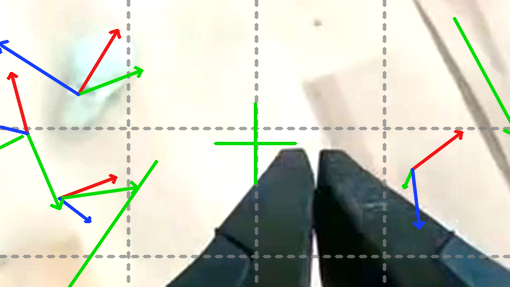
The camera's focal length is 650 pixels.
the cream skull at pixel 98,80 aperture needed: 1.8 centimeters
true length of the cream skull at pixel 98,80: 3.2 centimeters
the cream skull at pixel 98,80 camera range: 20.8 centimeters
